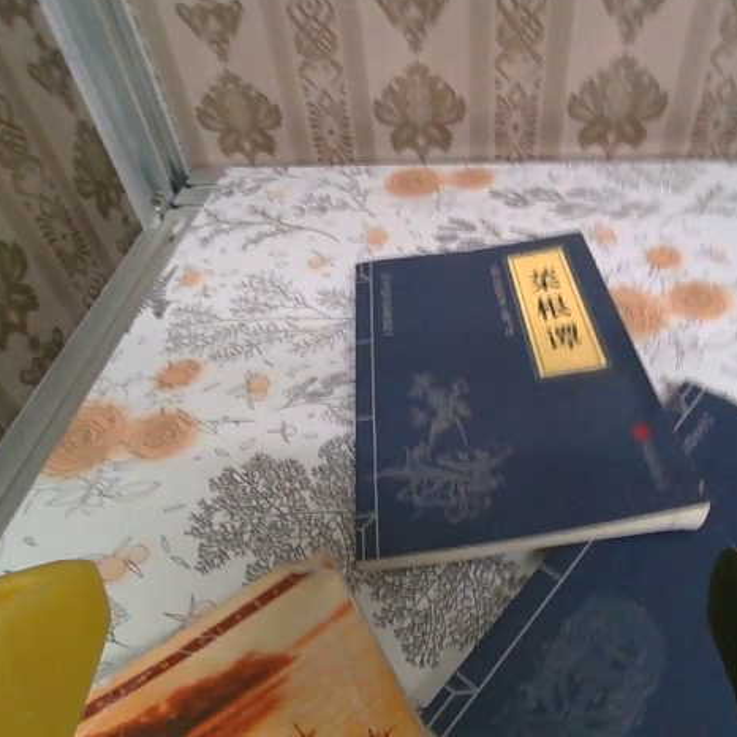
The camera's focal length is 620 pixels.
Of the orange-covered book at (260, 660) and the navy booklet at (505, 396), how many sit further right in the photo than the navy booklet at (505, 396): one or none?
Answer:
none
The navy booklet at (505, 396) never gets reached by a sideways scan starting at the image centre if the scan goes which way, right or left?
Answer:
left
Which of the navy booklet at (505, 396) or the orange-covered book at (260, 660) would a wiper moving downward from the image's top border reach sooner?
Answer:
the navy booklet
